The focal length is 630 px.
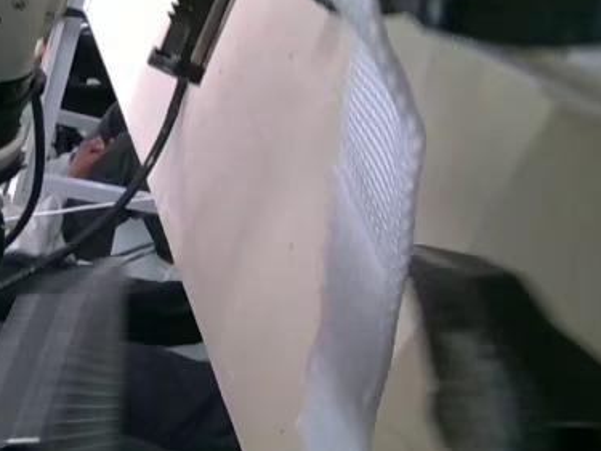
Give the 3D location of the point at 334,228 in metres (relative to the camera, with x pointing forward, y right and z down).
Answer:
(0.110, 0.005, 0.001)

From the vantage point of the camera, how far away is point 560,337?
3.16 inches

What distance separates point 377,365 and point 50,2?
0.564ft

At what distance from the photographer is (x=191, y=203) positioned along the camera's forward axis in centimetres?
26.2

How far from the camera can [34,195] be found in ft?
0.991

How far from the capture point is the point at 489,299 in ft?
0.276

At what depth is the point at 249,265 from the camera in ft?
0.702

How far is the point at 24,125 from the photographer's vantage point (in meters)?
0.257

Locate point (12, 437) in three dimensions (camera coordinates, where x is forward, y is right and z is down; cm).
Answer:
(6.0, -2.9, 2.1)

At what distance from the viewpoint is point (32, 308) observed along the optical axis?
0.078 meters

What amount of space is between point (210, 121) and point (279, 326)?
108 mm

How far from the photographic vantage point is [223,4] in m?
0.157

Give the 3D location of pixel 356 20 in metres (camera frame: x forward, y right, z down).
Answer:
(0.074, 0.006, -0.024)

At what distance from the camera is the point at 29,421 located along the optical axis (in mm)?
62
